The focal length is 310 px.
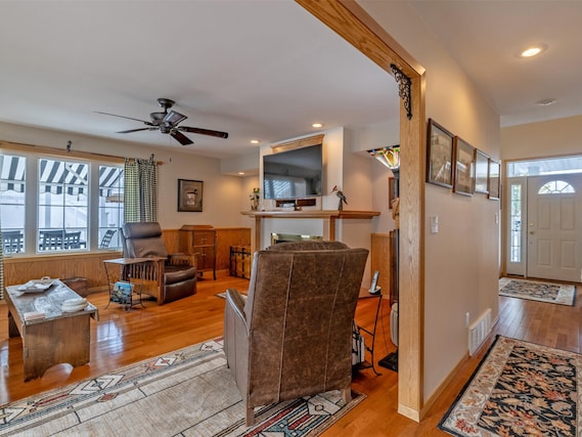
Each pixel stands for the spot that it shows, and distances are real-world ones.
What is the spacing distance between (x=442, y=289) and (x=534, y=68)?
206 cm

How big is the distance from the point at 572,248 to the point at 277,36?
5.96 metres

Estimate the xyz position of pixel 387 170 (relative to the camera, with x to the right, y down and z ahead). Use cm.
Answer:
(148, -74, 476)

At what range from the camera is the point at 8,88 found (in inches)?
127

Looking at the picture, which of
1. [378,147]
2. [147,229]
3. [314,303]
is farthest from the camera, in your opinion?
[147,229]

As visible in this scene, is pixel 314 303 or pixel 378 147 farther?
pixel 378 147

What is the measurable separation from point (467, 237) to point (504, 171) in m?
3.77

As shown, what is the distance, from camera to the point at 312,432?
67.5 inches

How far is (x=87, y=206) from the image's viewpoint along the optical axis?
5217 millimetres

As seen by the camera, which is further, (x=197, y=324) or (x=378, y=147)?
(x=378, y=147)

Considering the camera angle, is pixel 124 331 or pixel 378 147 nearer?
pixel 124 331

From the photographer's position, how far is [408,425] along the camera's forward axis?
1762mm

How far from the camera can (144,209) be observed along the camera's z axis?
560cm

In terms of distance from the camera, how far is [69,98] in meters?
3.45

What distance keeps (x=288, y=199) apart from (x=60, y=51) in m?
3.23

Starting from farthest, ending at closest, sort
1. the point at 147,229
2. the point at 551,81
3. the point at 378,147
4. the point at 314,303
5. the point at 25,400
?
the point at 147,229 → the point at 378,147 → the point at 551,81 → the point at 25,400 → the point at 314,303

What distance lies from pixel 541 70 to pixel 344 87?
1.67m

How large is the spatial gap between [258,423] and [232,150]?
4.95 meters

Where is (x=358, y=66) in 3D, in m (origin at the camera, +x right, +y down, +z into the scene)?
(0.56, -1.25, 2.56)

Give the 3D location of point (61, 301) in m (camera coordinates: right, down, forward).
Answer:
(-1.94, 0.70, 2.76)

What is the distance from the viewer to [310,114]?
383 centimetres

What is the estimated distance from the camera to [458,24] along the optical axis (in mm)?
1959

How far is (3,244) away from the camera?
447cm
